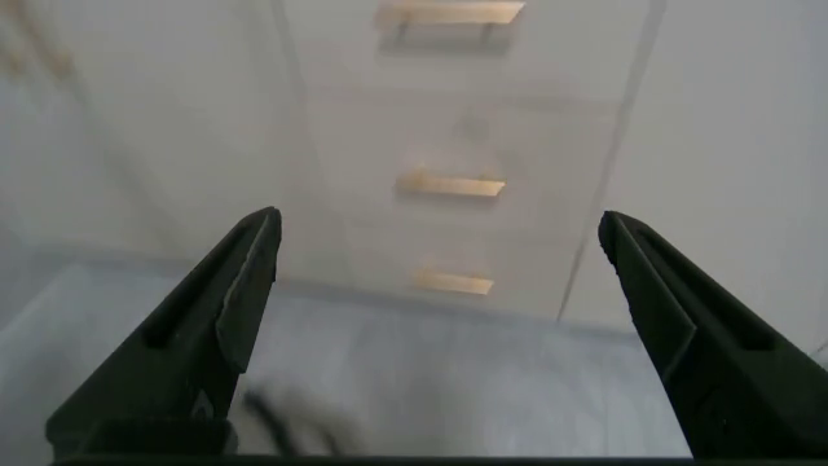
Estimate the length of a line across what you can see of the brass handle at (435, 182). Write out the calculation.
Actual size ~ 15.0 cm
Endpoints: (399, 178), (500, 191)
Size in the image = sqrt((500 - 399)**2 + (191 - 178)**2) = 102 px
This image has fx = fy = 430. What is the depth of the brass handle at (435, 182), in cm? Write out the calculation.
Distance from the camera = focal length * actual size / size in the image = 430 * 15.0 / 102 = 63.2 cm
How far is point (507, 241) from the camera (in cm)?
69.4
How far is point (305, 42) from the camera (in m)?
0.51
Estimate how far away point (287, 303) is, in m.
0.93
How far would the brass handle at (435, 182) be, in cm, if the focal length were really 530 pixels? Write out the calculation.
Distance from the camera = focal length * actual size / size in the image = 530 * 15.0 / 102 = 77.9 cm
